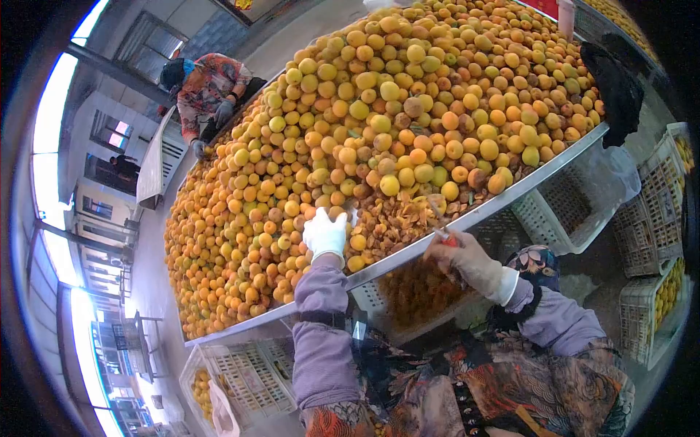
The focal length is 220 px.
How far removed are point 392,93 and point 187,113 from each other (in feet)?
4.03

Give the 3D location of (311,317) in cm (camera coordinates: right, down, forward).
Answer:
(-7.9, 15.5, 34.1)

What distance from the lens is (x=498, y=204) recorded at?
36.2cm

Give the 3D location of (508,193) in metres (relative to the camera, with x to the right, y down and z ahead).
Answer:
(0.286, -0.059, 0.357)

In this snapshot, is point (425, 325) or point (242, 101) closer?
point (425, 325)

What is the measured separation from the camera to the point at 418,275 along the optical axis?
67.3cm

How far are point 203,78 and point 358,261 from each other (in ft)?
4.34

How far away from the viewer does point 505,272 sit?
27.6cm

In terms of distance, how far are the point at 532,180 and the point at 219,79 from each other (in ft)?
4.80

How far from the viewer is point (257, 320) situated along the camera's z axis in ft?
1.76

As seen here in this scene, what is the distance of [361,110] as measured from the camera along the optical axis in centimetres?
47.1

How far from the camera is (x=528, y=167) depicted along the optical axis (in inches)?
13.74

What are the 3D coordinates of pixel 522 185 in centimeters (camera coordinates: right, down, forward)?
(31.7, -7.5, 34.5)

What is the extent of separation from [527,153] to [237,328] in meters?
0.89

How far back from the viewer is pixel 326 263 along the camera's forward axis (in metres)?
0.38

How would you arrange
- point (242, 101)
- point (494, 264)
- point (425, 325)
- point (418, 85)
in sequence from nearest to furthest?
point (494, 264)
point (418, 85)
point (425, 325)
point (242, 101)

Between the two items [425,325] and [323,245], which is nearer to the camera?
[323,245]

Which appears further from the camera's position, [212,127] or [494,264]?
[212,127]

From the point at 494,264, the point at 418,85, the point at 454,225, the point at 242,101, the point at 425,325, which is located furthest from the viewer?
the point at 242,101

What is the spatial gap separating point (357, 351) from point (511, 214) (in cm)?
74.5

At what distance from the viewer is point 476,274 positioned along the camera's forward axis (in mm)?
274

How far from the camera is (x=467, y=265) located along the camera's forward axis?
0.28 meters

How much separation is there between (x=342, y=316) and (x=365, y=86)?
0.48m
